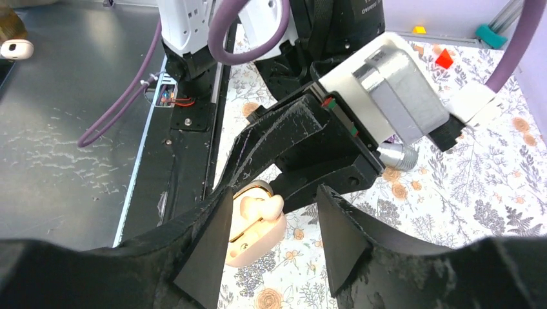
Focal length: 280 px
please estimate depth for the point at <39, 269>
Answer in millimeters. 34 millimeters
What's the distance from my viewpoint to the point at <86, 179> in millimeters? 486 millimeters
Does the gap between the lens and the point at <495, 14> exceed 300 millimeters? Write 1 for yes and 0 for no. 1
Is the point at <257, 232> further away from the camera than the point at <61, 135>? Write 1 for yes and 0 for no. 0
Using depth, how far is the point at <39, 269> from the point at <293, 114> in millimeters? 147 millimeters
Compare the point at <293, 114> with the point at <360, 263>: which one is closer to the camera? The point at <360, 263>
